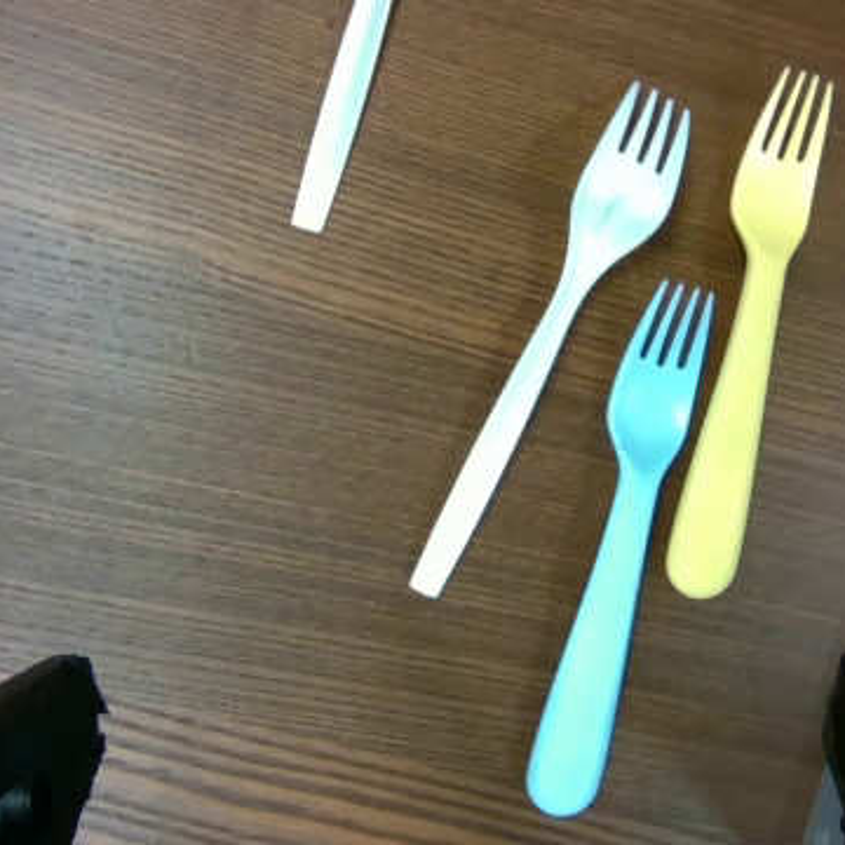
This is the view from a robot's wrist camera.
1. distance from fingertips to the white handle near (498, 437)?
13.4 centimetres.
2. distance from fingertips to the blue fork near (656, 388)?
15.2 centimetres.
3. distance from fingertips to the pale-yellow plastic fork near (780, 163)?
20.4 centimetres.
4. distance from fingertips to the white fork near (630, 184)?
16.9 centimetres.
